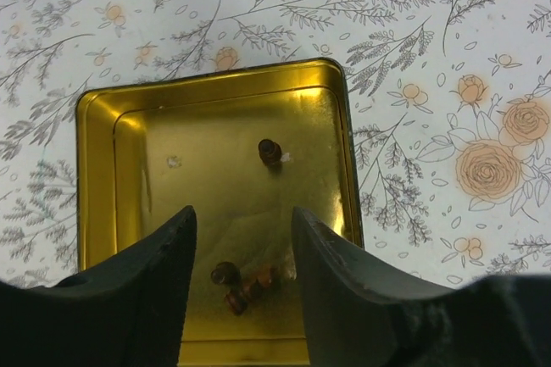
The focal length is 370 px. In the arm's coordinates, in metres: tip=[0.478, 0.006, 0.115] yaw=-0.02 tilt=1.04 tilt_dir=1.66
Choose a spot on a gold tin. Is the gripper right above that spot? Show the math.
Gold tin: at (172, 133)
Where the gripper would land: (273, 220)
Error right in the picture: about -0.074 m
Error up in the picture: about 0.066 m
Picture right, in the arm's axes = (cos(yaw), sin(yaw)) = (cos(-0.02), sin(-0.02)) = (1.000, -0.020)
Picture up, in the arm's axes = (-sin(yaw), cos(yaw)) = (0.020, 1.000)
Move = error right * picture right + error up * picture up = -0.074 * (1.000, -0.020) + 0.066 * (0.020, 1.000) = (-0.073, 0.067) m
New position = tip + move = (0.478, 0.006) + (-0.073, 0.067) = (0.405, 0.073) m
Distance to move = sqrt((-0.073)^2 + 0.067^2) = 0.099 m
Lined up (within 0.02 m)? 0.099 >= 0.02, so no
